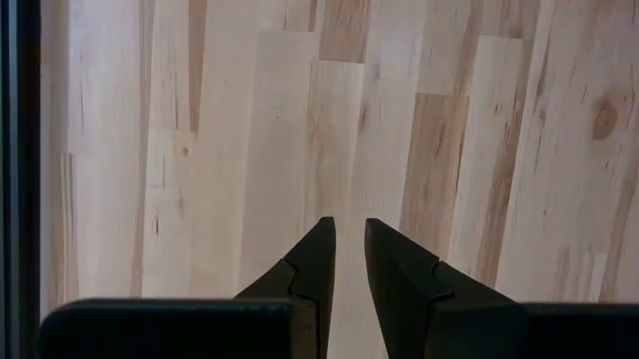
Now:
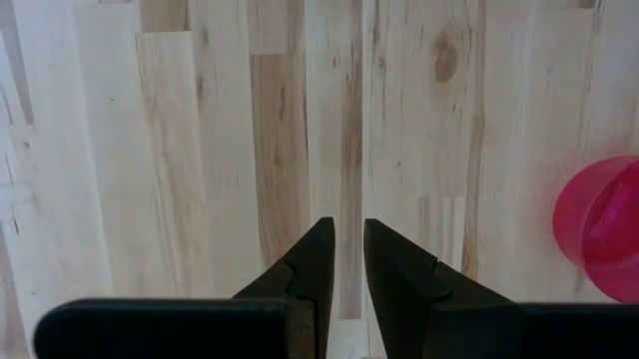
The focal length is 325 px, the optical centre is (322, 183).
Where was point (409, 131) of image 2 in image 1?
[559, 182]
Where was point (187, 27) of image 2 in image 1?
[362, 60]
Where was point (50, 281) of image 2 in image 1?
[176, 285]
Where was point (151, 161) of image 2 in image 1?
[302, 180]
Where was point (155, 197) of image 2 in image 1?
[298, 216]
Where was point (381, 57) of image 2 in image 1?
[542, 109]
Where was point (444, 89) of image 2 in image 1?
[600, 146]
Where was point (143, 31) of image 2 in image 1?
[320, 58]
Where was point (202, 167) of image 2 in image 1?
[351, 192]
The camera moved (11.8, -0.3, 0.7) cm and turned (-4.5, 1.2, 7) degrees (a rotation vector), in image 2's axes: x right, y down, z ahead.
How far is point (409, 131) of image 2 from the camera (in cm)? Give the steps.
Match in image 1: (559, 182)
Lens distortion: small
With the camera's turn undone = (559, 182) rotated by (4.5, -1.2, -7) degrees = (547, 128)
Parallax in x = 547 - 409 = 138 px
Pixels from centre = 547 - 322 = 225 px
Depth = (focal length * move right - pixels from centre * move ahead) / parallax = (325 * 11.8 - 225 * 0.7) / 138 = (3835 - 157.5) / 138 = 3677.5 / 138 = 26.6 cm
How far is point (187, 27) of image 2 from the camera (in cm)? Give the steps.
Match in image 1: (362, 60)
Lens distortion: small
With the camera's turn undone = (362, 60) rotated by (4.5, -1.2, -7) degrees = (339, 26)
Parallax in x = 339 - 187 = 152 px
Pixels from centre = 339 - 322 = 17 px
Depth = (focal length * move right - pixels from centre * move ahead) / parallax = (325 * 11.8 - 17 * 0.7) / 152 = (3835 - 11.9) / 152 = 3823.1 / 152 = 25.2 cm
